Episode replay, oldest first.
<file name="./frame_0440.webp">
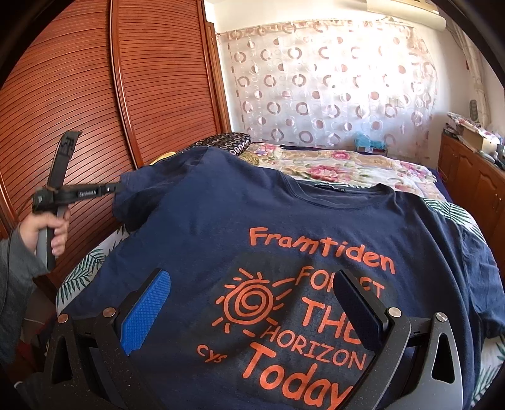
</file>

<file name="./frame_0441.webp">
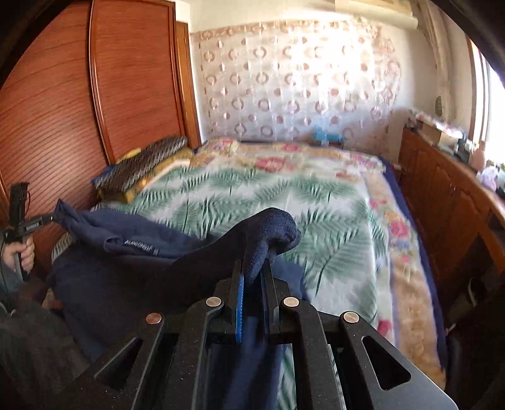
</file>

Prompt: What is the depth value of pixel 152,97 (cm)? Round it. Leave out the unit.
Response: 99

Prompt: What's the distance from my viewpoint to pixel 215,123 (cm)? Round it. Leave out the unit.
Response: 216

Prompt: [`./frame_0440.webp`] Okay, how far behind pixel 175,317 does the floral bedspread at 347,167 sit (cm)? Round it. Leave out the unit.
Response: 87

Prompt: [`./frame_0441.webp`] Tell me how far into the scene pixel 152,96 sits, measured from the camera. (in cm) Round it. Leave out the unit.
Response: 100

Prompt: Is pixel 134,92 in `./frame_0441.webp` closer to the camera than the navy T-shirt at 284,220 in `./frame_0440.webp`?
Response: No

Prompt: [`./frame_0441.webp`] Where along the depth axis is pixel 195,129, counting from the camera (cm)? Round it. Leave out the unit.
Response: 217

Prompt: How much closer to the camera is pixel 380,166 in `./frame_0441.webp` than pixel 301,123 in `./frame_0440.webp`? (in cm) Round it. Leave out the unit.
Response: 68

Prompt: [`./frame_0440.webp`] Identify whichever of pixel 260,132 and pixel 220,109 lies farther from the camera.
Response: pixel 260,132

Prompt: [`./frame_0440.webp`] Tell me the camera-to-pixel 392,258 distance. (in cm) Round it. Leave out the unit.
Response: 18

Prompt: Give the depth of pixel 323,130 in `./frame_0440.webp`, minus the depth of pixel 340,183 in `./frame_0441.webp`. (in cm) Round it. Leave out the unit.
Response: 132

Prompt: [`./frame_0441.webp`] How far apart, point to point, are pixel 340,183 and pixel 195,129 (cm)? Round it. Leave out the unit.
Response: 219

